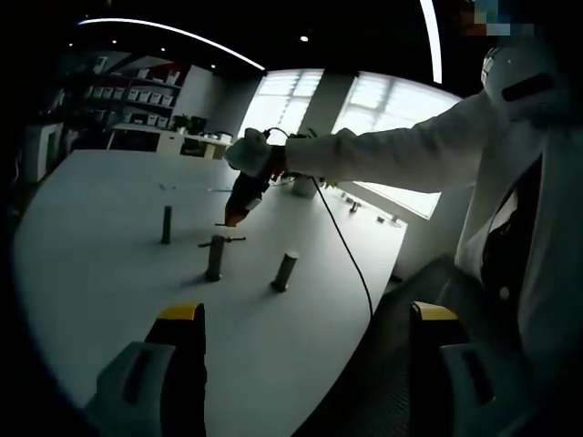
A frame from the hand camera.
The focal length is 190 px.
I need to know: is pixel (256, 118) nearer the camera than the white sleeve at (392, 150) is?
No.

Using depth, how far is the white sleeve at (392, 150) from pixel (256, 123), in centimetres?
Around 407.2 centimetres, point to point.

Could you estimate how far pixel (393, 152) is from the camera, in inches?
Roughly 10.5 inches.

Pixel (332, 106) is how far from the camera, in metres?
It's about 2.602 metres away.

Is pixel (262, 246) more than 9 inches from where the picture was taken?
Yes.

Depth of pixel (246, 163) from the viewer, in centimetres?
Roughly 29.7 centimetres from the viewpoint.

